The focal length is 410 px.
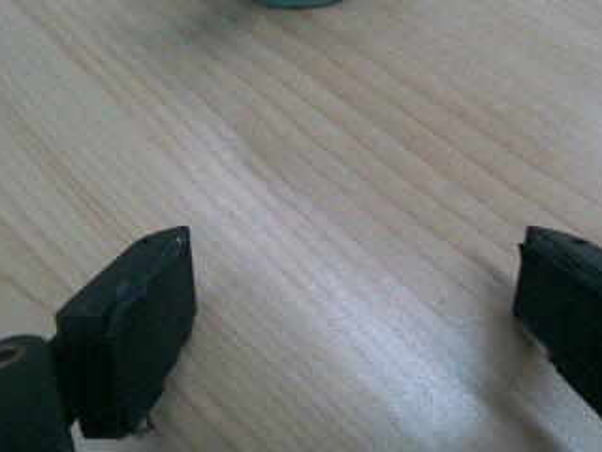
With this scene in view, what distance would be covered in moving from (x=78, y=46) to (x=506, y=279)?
0.166 meters

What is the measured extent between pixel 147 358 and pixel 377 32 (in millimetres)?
136

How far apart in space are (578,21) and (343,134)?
0.107 m

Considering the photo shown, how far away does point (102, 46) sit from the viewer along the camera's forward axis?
0.154m

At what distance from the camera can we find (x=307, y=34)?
15.2 centimetres

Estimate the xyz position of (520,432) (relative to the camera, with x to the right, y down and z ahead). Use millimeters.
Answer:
(48, 45, 87)

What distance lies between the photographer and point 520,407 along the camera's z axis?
8.9 centimetres

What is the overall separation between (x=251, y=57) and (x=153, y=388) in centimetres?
11.7

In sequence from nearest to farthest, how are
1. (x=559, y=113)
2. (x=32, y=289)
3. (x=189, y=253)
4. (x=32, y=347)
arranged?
(x=32, y=347) < (x=189, y=253) < (x=32, y=289) < (x=559, y=113)

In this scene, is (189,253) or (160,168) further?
(160,168)

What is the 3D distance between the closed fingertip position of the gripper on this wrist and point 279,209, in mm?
23

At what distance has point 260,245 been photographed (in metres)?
0.111

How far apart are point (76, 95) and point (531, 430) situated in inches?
6.49

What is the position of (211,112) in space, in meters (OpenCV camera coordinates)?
(-0.029, -0.037, 0.136)

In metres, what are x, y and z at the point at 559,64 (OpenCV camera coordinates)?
(0.091, -0.057, 0.139)

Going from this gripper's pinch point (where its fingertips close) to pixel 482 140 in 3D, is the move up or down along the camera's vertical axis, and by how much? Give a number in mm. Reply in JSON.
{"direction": "up", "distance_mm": 33}

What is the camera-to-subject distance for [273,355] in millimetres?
98

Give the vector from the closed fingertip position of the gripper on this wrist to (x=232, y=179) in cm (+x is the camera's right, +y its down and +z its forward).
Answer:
(-3.4, -2.0, 1.0)

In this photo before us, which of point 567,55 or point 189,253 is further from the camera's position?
point 567,55

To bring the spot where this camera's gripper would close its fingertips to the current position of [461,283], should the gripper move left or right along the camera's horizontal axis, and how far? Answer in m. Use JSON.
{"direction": "right", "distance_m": 0.028}

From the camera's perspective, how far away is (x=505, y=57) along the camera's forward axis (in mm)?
142

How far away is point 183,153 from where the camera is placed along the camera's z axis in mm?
128

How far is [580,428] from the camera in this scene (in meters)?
0.086

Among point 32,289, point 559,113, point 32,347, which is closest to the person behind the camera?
point 32,347

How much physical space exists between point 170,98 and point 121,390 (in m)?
0.104

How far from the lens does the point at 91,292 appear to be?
65 millimetres
